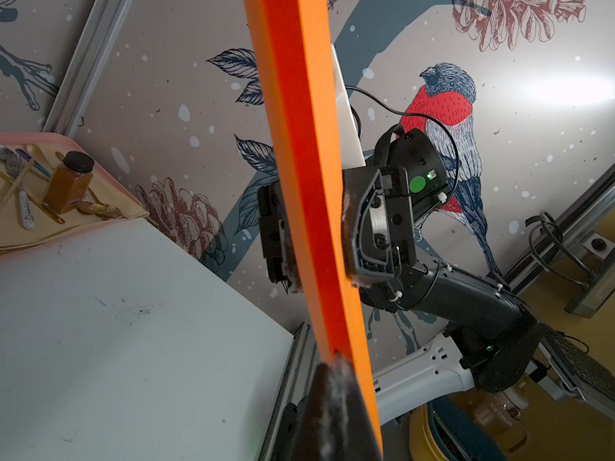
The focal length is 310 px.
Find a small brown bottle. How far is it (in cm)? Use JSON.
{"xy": [72, 176], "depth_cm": 55.0}
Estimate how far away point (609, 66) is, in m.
0.587
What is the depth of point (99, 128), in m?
0.741
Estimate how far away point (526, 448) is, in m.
0.827
